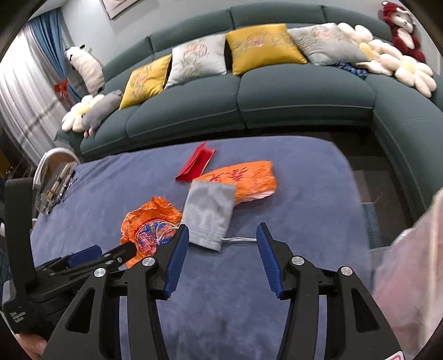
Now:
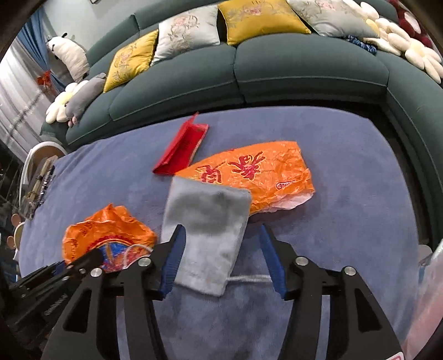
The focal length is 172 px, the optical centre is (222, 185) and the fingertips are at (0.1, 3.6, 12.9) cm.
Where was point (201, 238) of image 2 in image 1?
[207, 214]
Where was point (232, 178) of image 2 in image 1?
[227, 181]
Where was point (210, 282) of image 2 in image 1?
[211, 241]
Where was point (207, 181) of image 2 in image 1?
[213, 183]
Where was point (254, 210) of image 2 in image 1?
[238, 198]
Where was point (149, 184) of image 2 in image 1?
[172, 187]
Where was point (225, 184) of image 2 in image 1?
[223, 184]
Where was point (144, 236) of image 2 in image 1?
[174, 216]
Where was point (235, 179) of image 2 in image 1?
[229, 181]
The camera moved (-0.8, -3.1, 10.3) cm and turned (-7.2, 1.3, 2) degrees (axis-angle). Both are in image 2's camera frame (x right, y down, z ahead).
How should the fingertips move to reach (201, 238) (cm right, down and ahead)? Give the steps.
Match in image 1: (207, 214)
Lens distortion: small
Corrected for the turn = (207, 214) rotated by (7.2, -1.3, -2) degrees = (204, 193)
Disparity in y = 193 − 238 = -45 px
Pixels from centre = 193 − 185 = 8 px
Depth = (focal length × move down − pixels from centre × move ahead) / disparity = (172 × (-3.1) − 8 × 10.3) / (-45) = (-533.2 − 82.4) / (-45) = -615.6 / (-45) = 13.7 cm
Right of the camera ≈ -1.8 cm
Down from the camera ≈ 4.4 cm
Offset = (right, down, depth) − fingertips = (-1.8, 4.4, 13.7) − (0.1, 3.6, 12.9) = (-1.9, 0.8, 0.8) cm
If I closed now, would that point be between the fingertips? maybe
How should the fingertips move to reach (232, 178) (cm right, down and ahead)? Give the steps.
Match in image 1: (227, 181)
Lens distortion: small
Corrected for the turn = (227, 181) rotated by (7.2, -1.3, -2) degrees = (223, 159)
Disparity in y = 159 − 178 = -19 px
Pixels from centre = 159 − 185 = -26 px
Depth = (focal length × move down − pixels from centre × move ahead) / disparity = (172 × (-3.1) − (-26) × 10.3) / (-19) = (-533.2 − (-267.8)) / (-19) = -265.4 / (-19) = 14.0 cm
Right of the camera = (x − centre x) × depth / focal length = (232 − 222) × 14.0 / 172 = 0.8 cm
Down from the camera = (y − centre y) × depth / focal length = (178 − 185) × 14.0 / 172 = -0.6 cm
Offset = (right, down, depth) − fingertips = (0.8, -0.6, 14.0) − (0.1, 3.6, 12.9) = (0.7, -4.2, 1.1) cm
If I closed now, would that point be between the fingertips? no
